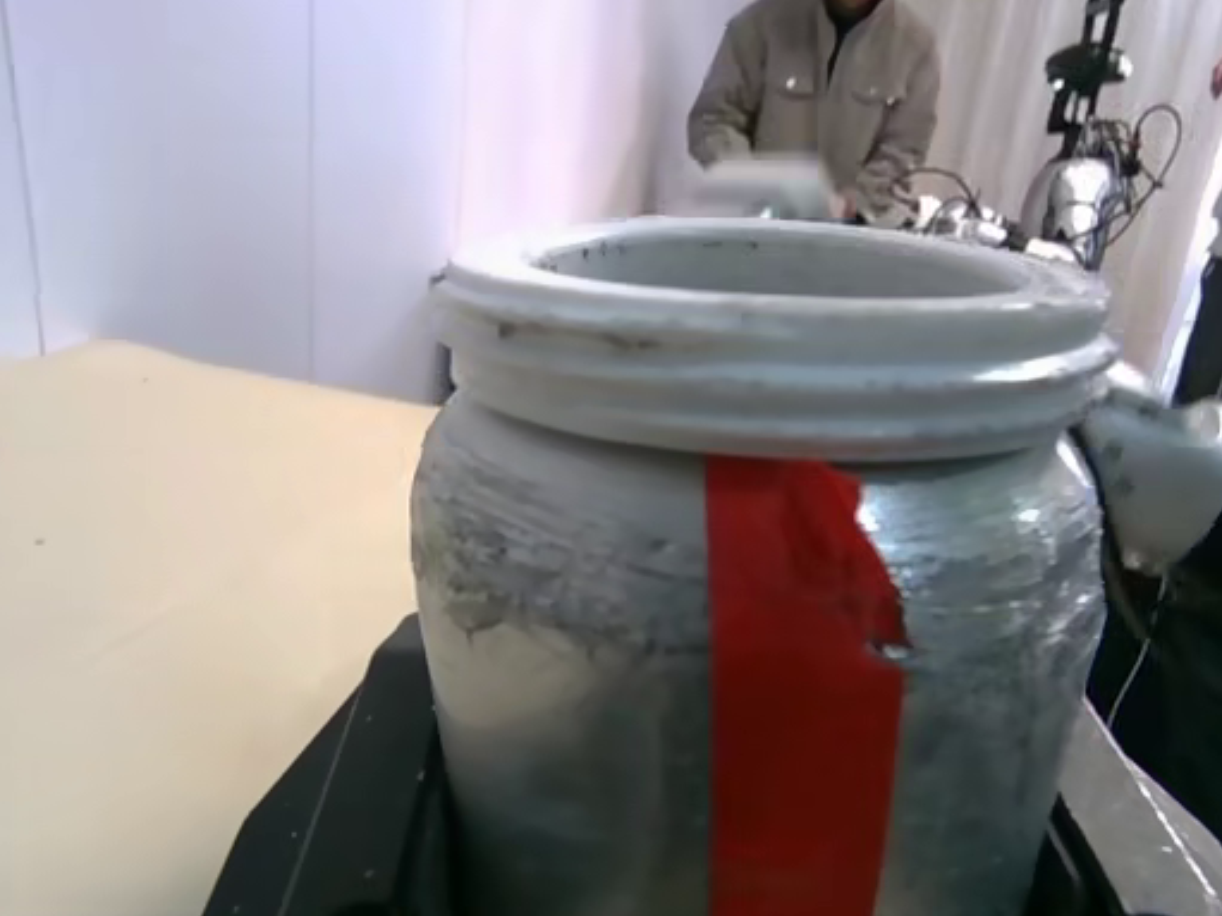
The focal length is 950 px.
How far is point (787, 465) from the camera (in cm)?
5.4
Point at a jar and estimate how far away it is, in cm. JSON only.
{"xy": [639, 357], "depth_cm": 5.3}
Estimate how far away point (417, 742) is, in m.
0.068
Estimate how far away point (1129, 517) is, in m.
0.291
